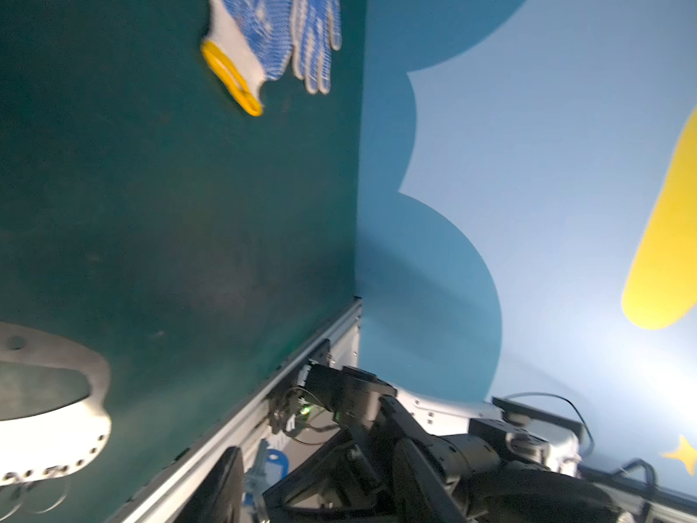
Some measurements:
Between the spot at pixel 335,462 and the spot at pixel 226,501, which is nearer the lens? the spot at pixel 226,501
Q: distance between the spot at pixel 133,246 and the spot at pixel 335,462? 20.7 cm
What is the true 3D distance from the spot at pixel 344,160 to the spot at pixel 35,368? 51.1 cm
